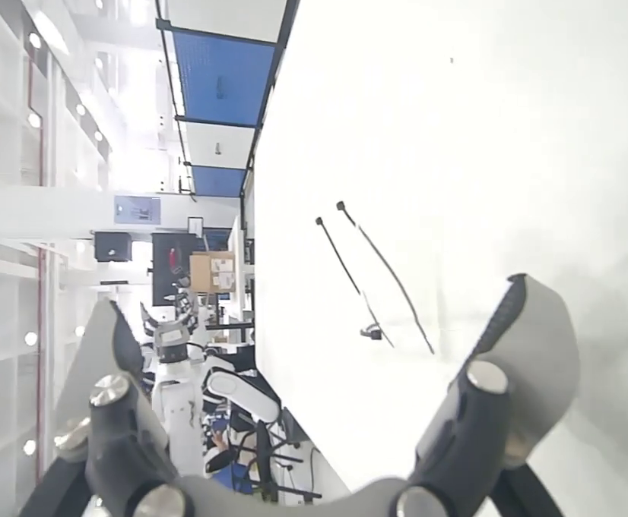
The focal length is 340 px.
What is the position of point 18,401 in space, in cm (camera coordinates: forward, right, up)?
(387.7, -338.0, -166.5)

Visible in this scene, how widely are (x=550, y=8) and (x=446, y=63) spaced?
0.059 metres

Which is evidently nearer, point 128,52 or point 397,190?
point 397,190

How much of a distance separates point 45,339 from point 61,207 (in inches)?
73.77

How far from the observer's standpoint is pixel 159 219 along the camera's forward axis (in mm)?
3796

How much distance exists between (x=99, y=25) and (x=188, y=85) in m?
2.746

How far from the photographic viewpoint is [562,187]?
116 mm

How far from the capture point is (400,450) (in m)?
0.214

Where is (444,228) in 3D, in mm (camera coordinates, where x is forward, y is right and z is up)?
(178, 69, 15)

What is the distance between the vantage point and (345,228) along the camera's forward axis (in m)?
0.328

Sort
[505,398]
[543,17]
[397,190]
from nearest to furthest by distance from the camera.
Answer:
[505,398]
[543,17]
[397,190]

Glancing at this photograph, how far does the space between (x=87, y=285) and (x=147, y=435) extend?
545.4 cm

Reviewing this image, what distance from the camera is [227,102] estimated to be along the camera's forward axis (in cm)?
319.1

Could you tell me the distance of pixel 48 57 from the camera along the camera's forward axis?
427.5 cm

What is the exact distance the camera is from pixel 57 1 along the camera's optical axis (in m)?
4.207

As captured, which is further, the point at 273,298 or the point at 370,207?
the point at 273,298

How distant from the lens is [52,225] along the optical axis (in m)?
3.368
